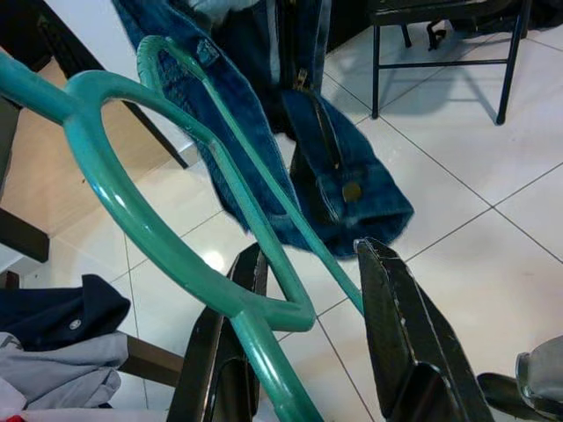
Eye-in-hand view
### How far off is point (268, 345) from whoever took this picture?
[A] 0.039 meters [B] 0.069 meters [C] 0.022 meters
[B]

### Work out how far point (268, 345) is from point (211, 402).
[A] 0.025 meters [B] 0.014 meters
[B]

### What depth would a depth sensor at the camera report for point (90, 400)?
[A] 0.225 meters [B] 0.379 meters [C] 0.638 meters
[B]

